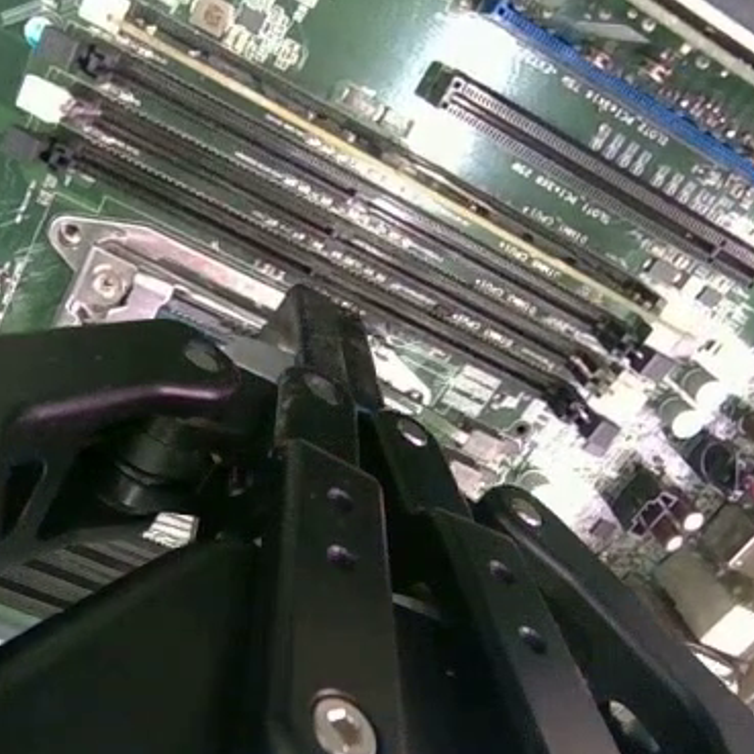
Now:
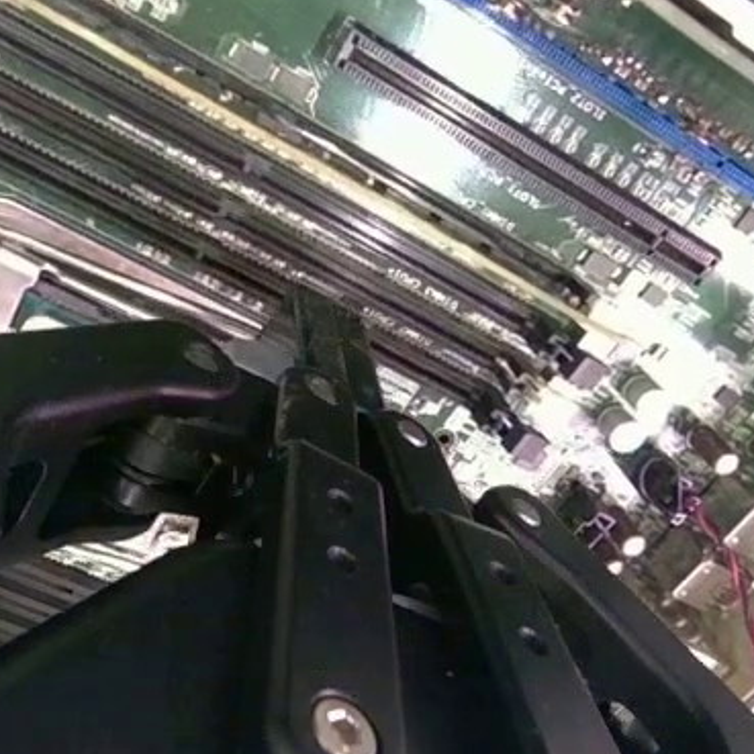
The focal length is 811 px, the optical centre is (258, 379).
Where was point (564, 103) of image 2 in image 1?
[632, 131]
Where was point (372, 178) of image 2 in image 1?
[471, 202]
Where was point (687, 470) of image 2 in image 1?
[739, 453]
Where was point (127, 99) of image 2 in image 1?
[253, 137]
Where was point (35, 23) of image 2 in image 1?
[176, 75]
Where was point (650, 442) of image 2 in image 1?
[706, 428]
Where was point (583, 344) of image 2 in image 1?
[649, 342]
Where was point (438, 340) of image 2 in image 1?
[518, 341]
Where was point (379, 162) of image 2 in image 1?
[471, 187]
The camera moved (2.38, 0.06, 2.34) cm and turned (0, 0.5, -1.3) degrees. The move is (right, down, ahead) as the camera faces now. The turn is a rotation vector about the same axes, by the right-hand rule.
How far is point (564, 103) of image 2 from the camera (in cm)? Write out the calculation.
Match in image 1: (632, 131)
Lens distortion: small
With the camera's turn undone = (632, 131) rotated by (0, -0.5, 1.3) degrees = (629, 140)
Parallax in x = 629 - 564 = 65 px
Pixels from centre = 629 - 258 = 371 px
Depth = (focal length · move right - pixels from centre · move ahead) / parallax = (811 · 2.38 - 371 · 2.34) / 65 = (1930.18 - 868.14) / 65 = 1062.04 / 65 = 16.3 cm
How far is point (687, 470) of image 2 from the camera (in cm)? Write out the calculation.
Match in image 1: (739, 453)
Lens distortion: small
With the camera's turn undone = (739, 453) rotated by (0, -0.5, 1.3) degrees = (728, 463)
Parallax in x = 728 - 687 = 41 px
Pixels from centre = 728 - 258 = 470 px
Depth = (focal length · move right - pixels from centre · move ahead) / parallax = (811 · 2.38 - 470 · 2.34) / 41 = (1930.18 - 1099.8) / 41 = 830.38 / 41 = 20.3 cm
